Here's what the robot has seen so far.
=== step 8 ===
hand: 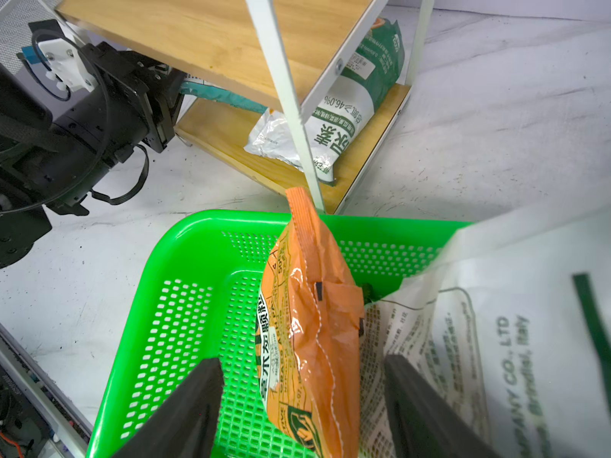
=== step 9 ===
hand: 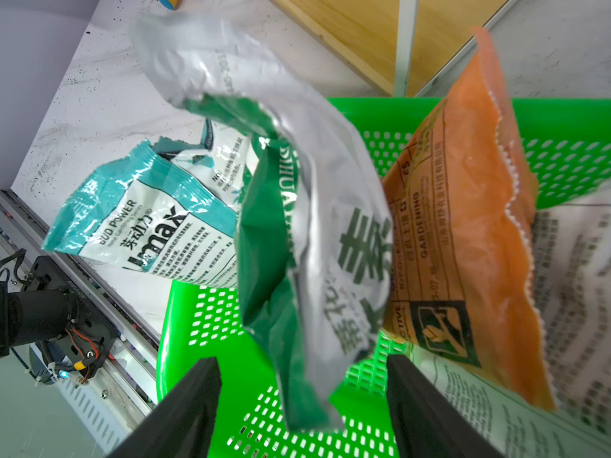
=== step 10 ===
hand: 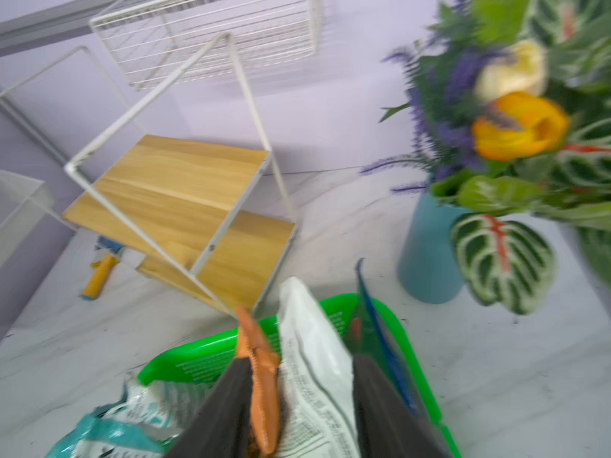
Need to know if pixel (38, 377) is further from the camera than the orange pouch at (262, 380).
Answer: yes
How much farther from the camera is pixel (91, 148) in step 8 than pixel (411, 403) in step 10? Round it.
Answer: 7cm
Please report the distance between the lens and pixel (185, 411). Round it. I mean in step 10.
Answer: about 31cm
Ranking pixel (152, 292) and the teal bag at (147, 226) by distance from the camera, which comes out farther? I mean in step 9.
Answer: pixel (152, 292)
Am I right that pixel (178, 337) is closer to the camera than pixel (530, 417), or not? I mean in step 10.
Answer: no
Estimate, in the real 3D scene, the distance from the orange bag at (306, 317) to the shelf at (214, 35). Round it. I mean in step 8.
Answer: about 18cm
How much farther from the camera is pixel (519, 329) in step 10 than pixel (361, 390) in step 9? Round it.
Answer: 14cm
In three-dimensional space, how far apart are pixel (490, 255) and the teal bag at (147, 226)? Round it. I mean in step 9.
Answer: about 17cm
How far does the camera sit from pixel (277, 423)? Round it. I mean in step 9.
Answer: about 22cm
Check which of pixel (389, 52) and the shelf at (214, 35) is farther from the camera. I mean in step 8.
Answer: pixel (389, 52)
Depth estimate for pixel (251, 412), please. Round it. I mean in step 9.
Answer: about 23cm
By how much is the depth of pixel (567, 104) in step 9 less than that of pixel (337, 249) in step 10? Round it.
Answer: 37cm
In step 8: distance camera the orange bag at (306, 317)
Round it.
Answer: about 14cm
